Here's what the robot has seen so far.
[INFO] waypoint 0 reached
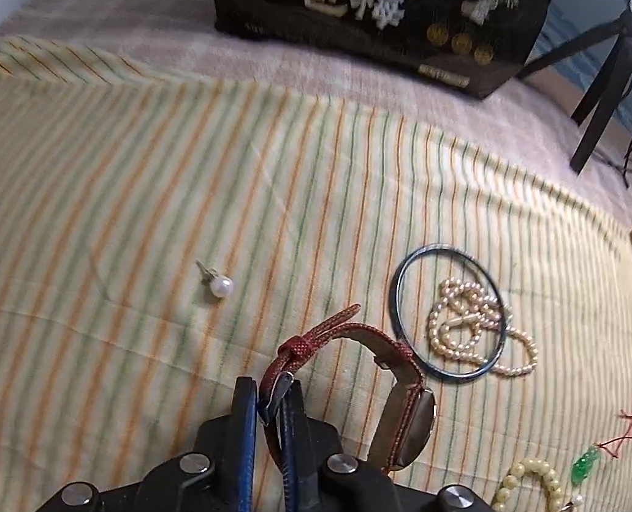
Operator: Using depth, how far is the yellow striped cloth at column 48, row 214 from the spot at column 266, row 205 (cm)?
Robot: 10.4 centimetres.
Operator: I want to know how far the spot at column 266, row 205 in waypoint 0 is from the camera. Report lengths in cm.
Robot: 17.6 centimetres.
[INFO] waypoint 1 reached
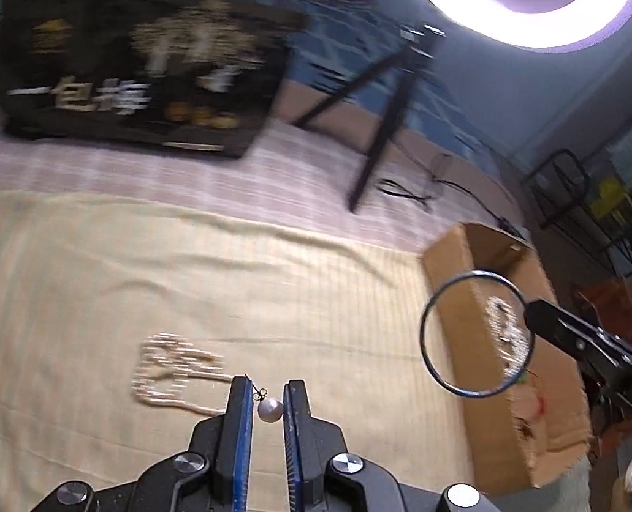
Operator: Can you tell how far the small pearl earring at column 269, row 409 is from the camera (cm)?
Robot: 12.5 centimetres.
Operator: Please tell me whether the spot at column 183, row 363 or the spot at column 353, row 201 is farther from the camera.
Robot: The spot at column 353, row 201.
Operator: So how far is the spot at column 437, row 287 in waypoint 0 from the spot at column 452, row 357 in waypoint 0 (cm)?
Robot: 3.6 centimetres.
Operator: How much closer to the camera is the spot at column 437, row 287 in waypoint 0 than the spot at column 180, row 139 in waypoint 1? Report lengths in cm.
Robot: 11.0 centimetres.
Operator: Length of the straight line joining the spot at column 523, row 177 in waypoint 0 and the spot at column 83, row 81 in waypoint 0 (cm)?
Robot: 30.2 centimetres.
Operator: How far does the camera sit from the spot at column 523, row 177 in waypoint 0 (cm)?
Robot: 24.8 centimetres.
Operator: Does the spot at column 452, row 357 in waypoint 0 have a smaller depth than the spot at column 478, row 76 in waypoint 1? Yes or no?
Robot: Yes.
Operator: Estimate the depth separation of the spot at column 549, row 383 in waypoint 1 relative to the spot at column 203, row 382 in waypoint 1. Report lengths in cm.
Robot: 16.3 centimetres.
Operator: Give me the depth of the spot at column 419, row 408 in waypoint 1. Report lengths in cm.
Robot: 28.9 centimetres.
